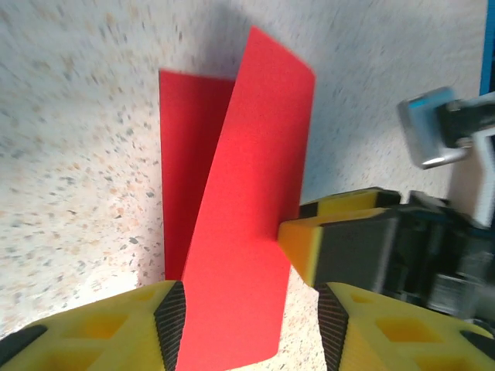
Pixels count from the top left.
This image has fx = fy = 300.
With respect to the gripper tips, the lateral displacement of the red paper at (236, 270) is 9 millimetres to the left.
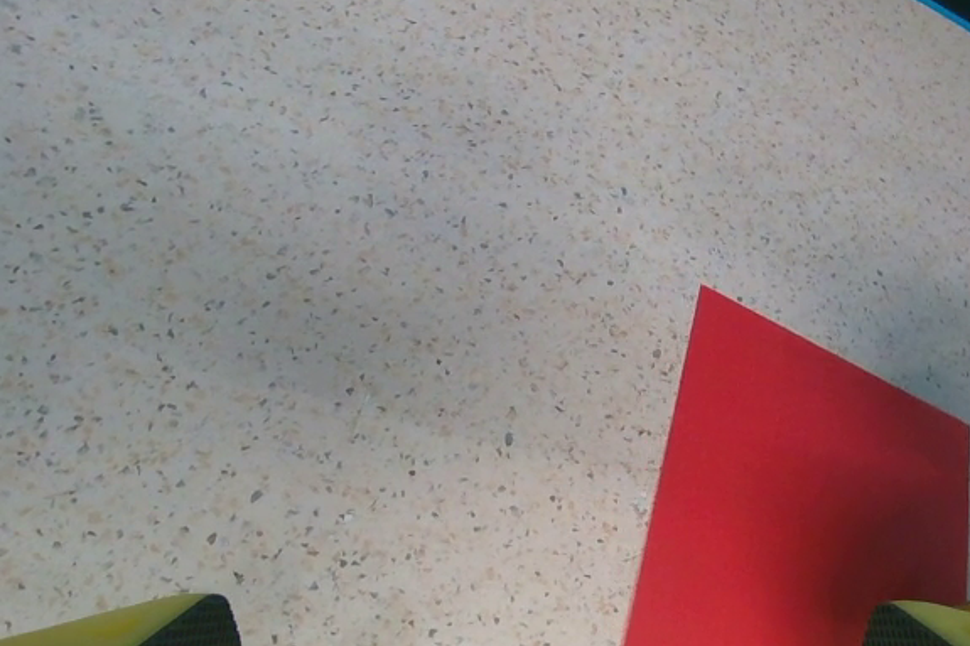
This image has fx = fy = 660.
With respect to the gripper tips, the lateral displacement of the red paper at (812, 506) is 127 millimetres to the right.
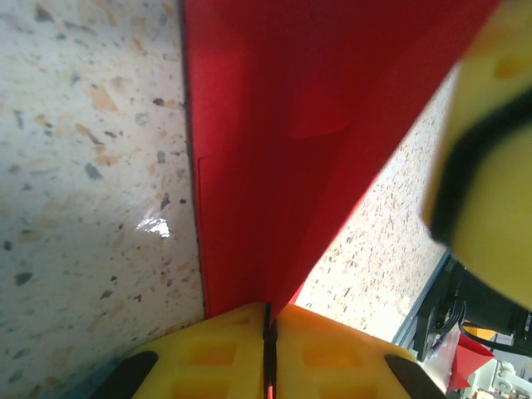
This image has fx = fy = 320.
With respect to the gripper tips, the lateral displacement of the red sheet at (309, 91) is 10 millimetres to the right.
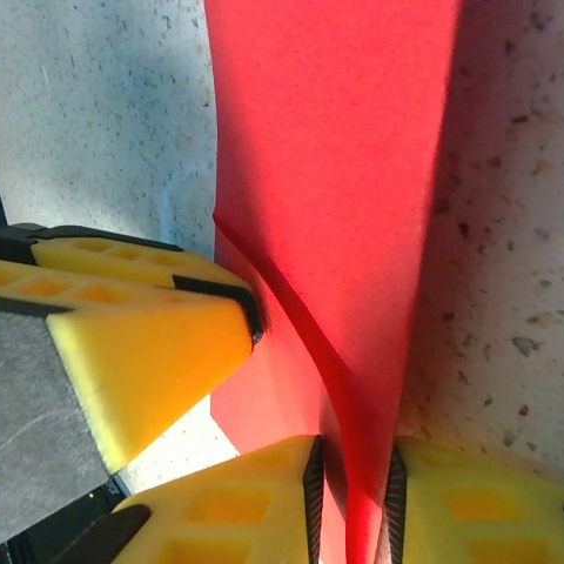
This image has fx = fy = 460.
With respect to the gripper tips, the lateral displacement of the red sheet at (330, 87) is 5 millimetres to the left.
